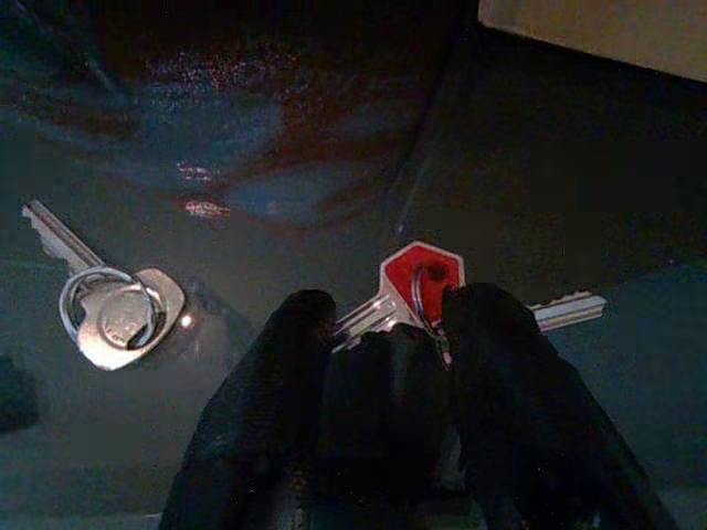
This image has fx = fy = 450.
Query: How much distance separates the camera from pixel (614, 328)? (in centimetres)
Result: 13.0 centimetres
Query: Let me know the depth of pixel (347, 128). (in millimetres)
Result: 146 millimetres
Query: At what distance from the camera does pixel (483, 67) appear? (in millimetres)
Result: 154 millimetres
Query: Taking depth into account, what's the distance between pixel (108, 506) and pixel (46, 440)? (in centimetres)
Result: 2.5 centimetres
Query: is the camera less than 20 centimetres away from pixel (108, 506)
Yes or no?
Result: yes
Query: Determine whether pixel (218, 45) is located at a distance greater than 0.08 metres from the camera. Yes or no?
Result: yes
